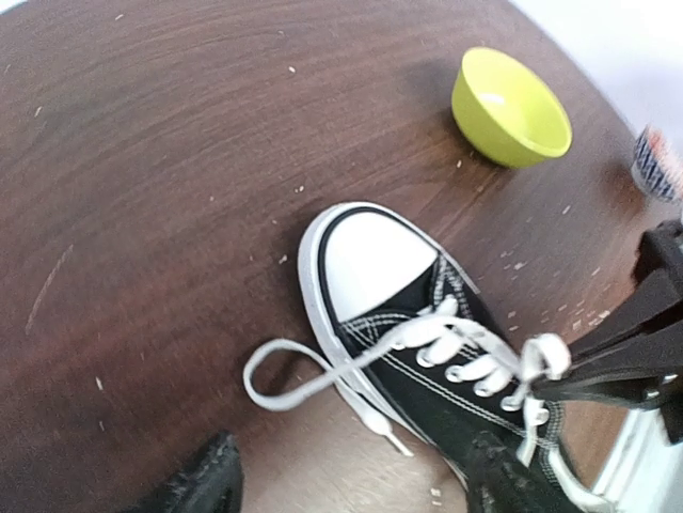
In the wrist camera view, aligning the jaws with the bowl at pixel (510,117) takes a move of 14.6cm to the right and 9.3cm up.
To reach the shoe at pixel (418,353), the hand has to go right.
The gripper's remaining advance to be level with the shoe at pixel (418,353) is 6.9cm.
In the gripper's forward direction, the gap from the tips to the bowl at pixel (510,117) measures 26.5cm.
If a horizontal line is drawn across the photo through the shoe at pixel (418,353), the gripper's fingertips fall below it.
